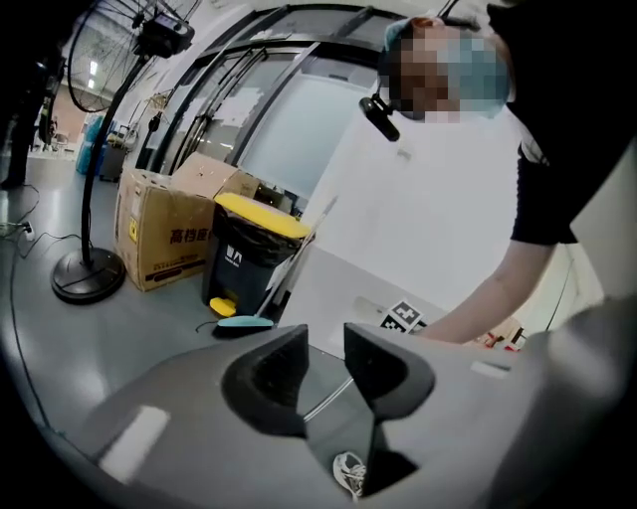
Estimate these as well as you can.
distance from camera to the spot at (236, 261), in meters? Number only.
0.556
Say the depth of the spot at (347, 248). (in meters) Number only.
0.846
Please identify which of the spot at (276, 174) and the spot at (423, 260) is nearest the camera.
spot at (423, 260)
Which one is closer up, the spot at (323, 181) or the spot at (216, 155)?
spot at (323, 181)
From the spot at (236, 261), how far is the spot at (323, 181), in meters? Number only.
0.609
